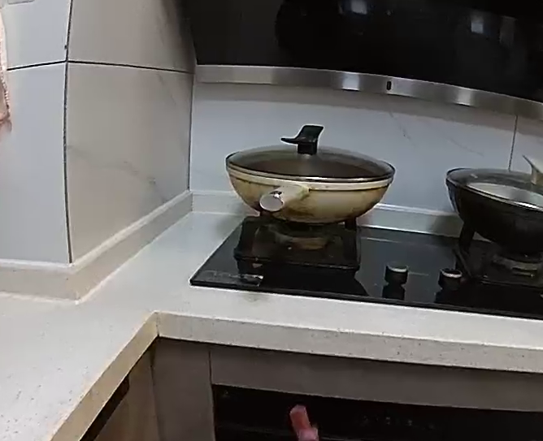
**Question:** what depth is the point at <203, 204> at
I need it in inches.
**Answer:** ~50.3in

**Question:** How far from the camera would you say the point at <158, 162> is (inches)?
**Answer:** ~41.6in

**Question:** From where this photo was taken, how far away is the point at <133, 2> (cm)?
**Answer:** ~81.9cm

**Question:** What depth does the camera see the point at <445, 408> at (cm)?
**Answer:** ~68.7cm

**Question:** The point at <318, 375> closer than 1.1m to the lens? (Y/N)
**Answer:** Y

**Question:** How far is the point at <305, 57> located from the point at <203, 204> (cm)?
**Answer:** ~44.8cm

